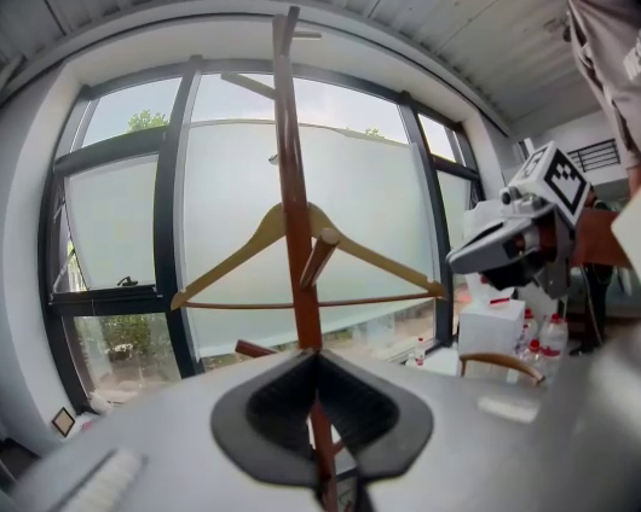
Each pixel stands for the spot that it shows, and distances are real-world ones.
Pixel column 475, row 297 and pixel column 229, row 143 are 152.3 cm apart.
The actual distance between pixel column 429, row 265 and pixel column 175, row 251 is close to 158.6 cm.
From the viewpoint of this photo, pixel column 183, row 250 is 74.8 cm away.
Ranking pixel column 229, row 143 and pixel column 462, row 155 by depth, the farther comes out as pixel column 462, row 155.
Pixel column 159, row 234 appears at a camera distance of 63.1 cm.
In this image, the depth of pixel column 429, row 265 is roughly 127.6 cm.
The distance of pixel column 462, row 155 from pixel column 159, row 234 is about 274.0 cm.
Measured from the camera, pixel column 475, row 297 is 74.3 cm away.
